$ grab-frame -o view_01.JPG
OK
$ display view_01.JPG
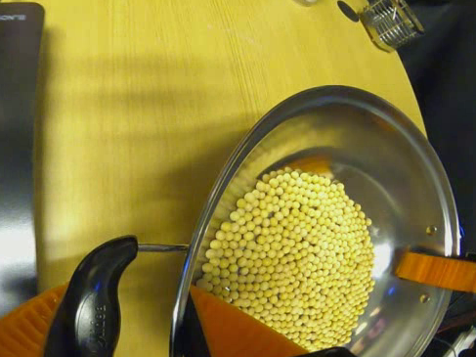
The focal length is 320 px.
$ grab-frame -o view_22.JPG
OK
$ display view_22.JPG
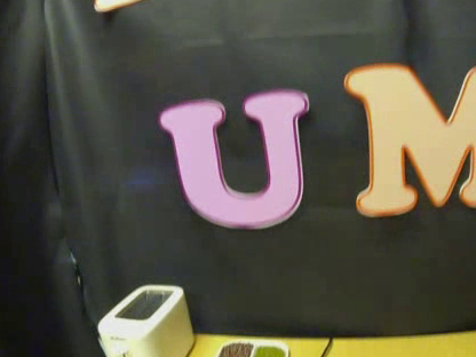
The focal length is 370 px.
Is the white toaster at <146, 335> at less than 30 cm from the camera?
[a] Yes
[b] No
[b]
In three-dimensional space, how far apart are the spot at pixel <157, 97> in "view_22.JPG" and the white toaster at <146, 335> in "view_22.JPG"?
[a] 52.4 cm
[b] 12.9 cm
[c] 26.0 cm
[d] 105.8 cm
[a]
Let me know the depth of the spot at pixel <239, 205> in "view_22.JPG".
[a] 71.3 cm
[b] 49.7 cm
[a]
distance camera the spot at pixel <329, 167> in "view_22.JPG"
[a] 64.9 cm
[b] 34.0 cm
[a]
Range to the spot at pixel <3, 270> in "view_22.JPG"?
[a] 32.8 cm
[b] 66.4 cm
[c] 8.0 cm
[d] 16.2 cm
[b]
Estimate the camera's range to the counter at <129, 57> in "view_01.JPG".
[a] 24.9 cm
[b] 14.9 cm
[a]
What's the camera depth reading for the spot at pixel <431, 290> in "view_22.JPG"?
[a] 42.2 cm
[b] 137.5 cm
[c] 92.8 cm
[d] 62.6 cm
[d]
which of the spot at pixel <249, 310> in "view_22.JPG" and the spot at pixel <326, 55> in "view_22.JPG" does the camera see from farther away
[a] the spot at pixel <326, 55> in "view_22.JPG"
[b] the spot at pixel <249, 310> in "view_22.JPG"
[b]
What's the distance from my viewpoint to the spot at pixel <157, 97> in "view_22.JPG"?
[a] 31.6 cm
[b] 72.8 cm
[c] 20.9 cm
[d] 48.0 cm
[b]
